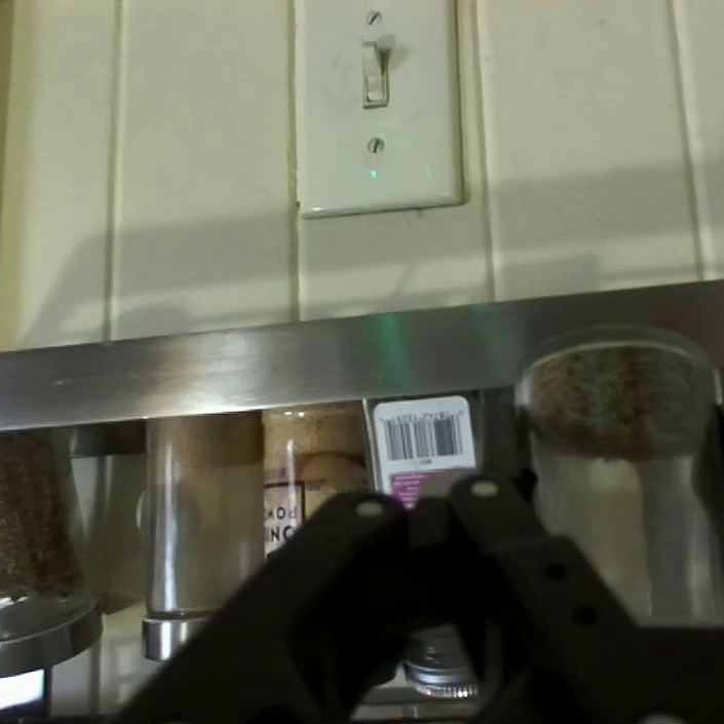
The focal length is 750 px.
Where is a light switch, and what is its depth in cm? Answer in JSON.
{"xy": [374, 47], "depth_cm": 31.8}
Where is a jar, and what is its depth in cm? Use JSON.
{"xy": [0, 473], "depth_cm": 25.5}
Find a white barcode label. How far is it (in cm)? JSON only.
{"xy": [420, 427], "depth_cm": 23.1}
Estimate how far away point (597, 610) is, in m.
0.089
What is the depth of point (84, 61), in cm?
34.5
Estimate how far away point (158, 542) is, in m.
0.256
